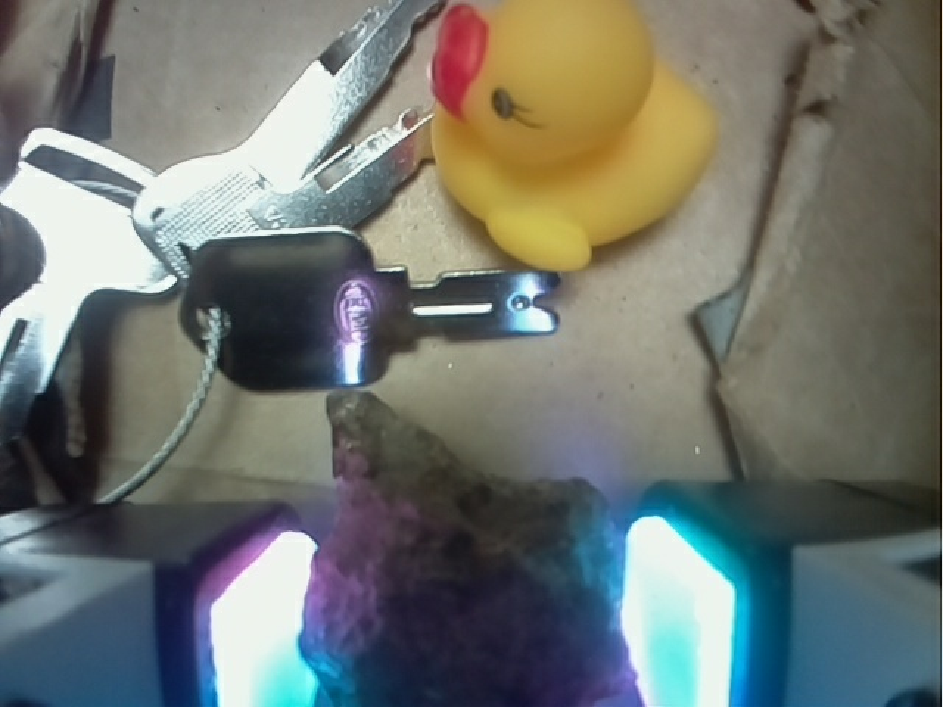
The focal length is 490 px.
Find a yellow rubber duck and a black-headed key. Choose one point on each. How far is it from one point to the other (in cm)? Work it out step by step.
Yellow rubber duck: at (570, 139), depth ≈ 4.7 cm
Black-headed key: at (316, 317), depth ≈ 6.4 cm
Difference in the image plane ≈ 3.4 cm
Depth difference = 6.4 - 4.7 = 1.7 cm
Straight-line distance = sqrt(difference in the image plane^2 + depth difference^2) = sqrt(3.4^2 + 1.7^2) = 3.8 cm
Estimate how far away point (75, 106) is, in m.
0.07
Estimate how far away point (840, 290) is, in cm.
6.2
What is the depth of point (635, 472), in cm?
6.7
